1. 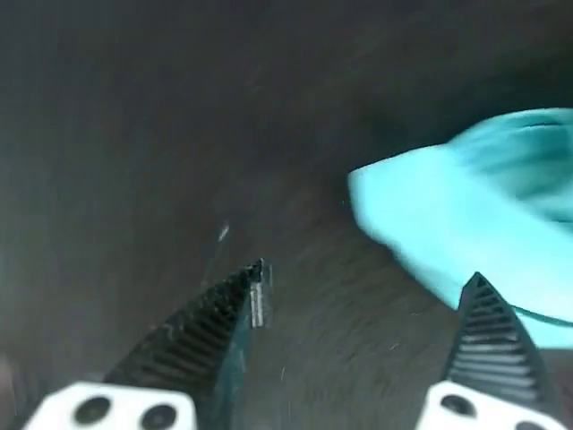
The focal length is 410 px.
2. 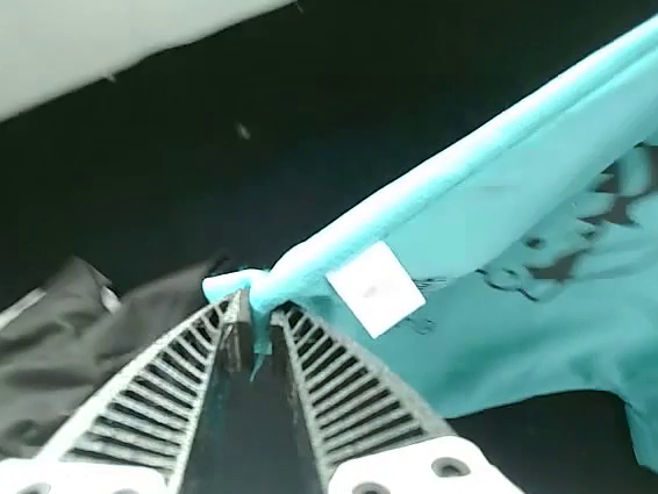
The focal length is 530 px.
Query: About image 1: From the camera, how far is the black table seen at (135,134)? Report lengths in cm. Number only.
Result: 19.9
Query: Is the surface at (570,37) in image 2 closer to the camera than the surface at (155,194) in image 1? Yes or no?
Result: no
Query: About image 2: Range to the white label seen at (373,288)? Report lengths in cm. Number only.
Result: 13.0
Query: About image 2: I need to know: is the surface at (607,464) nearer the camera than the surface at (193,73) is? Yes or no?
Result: yes
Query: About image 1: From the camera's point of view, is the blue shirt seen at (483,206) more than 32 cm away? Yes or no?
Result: no
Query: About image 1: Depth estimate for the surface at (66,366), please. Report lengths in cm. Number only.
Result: 26.6
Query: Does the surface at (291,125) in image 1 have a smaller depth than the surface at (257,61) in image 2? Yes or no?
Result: yes
